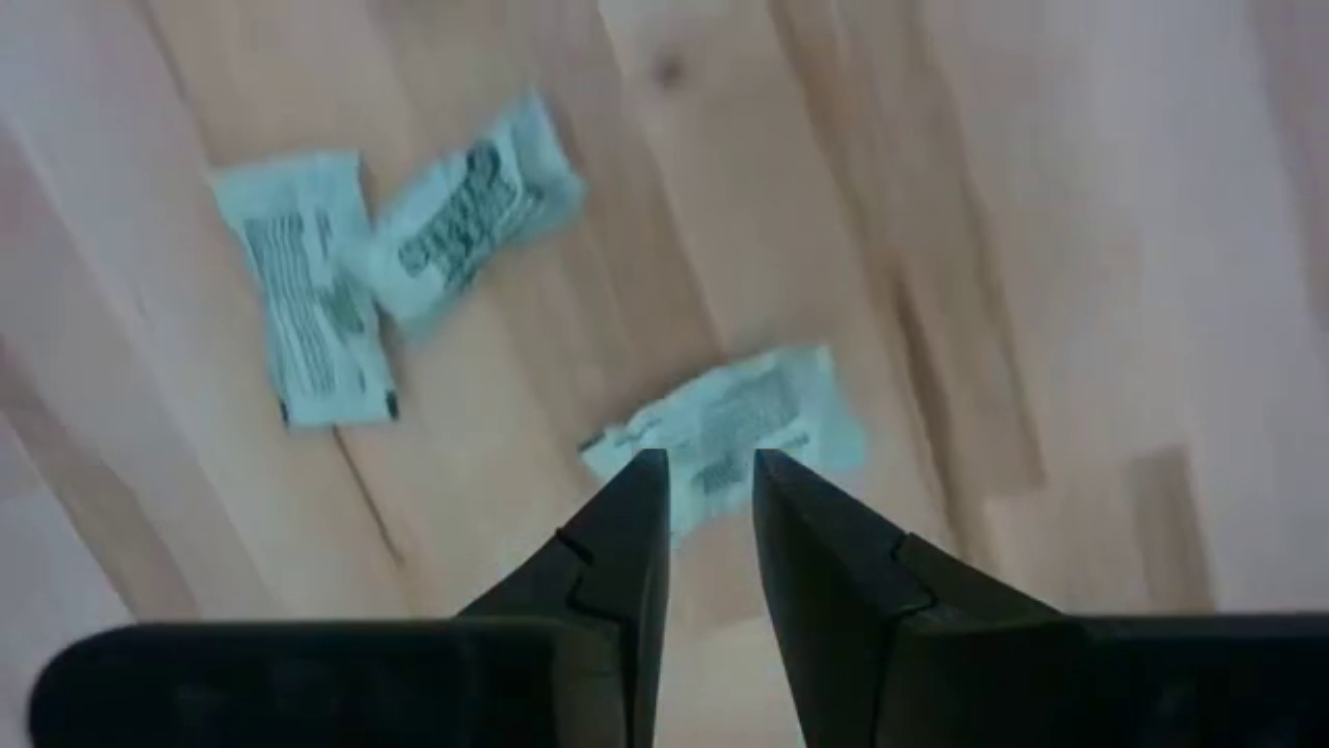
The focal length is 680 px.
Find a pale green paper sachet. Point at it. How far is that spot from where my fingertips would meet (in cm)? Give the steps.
Where the fingertips would meet: at (726, 485), depth ≈ 10.9 cm
Pale green paper sachet: at (287, 200), depth ≈ 14.5 cm
Forward = object depth − fingertip depth = 14.5 − 10.9 = 3.6 cm
Right of the fingertips ≈ -9.1 cm
Down from the fingertips ≈ -5.5 cm
Distance = √(forward² + right² + down²) = √(3.6² + (-9.1)² + (-5.5)²) = 11.2 cm
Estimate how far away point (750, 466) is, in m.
0.151
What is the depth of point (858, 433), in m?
0.148
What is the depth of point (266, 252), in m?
0.149
